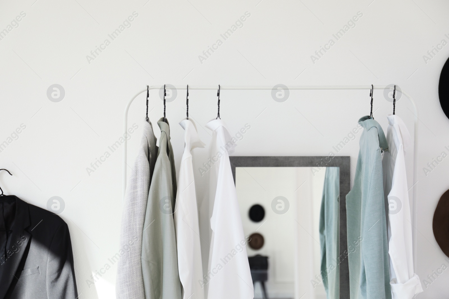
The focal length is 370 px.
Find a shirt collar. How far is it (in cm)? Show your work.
Location: (401, 131)
Edge pixels: (393, 115), (410, 147)
Apparent size = √((410 − 393)² + (147 − 115)²) = 36 px
Actual size ≈ 11.9 cm
Depth = focal length × actual size / apparent size = 370 × 11.9 / 36 = 122.3 cm
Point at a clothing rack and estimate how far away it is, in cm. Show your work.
Location: (302, 87)
Edge pixels: (131, 98), (416, 154)
Apparent size = √((416 − 131)² + (154 − 98)²) = 290 px
Actual size ≈ 100.8 cm
Depth = focal length × actual size / apparent size = 370 × 100.8 / 290 = 128.6 cm
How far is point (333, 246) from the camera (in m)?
1.445
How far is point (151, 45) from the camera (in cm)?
150.1
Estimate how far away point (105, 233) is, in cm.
150.3
